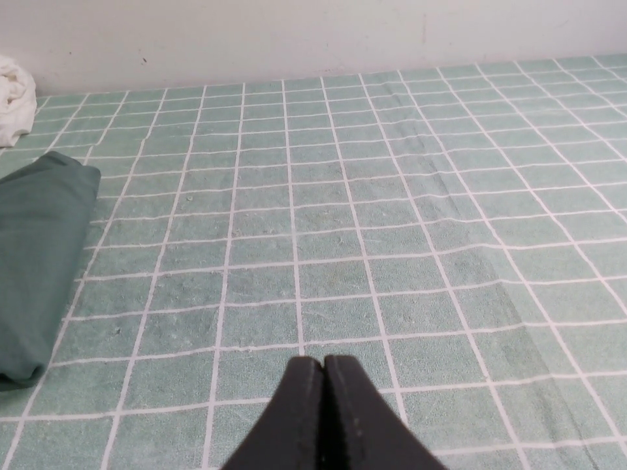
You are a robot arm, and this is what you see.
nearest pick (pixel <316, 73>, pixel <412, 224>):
Pixel <412, 224>
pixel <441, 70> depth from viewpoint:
30.2in
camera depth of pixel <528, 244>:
16.7in
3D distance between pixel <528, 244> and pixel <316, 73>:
17.4in
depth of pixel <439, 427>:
11.6in
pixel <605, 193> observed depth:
18.9in
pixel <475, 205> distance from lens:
18.7in
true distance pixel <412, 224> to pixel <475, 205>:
2.3in
